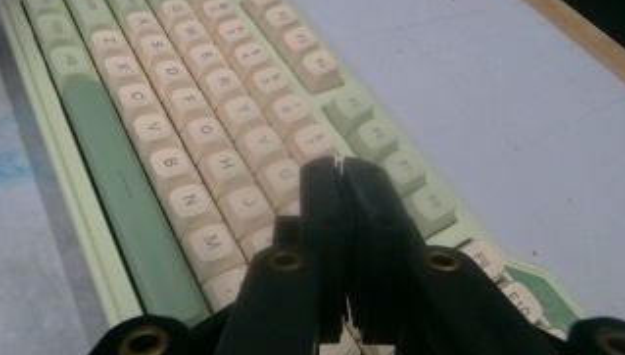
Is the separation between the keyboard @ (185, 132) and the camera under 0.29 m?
Yes.
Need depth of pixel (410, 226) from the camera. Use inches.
Approximately 3.2 in.
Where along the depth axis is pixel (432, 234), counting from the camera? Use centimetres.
Approximately 17.1 cm.
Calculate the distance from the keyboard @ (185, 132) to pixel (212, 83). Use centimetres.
Approximately 3.0 cm.
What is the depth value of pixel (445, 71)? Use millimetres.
Approximately 292 mm.
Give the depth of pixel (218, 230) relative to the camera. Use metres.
Approximately 0.151 m.
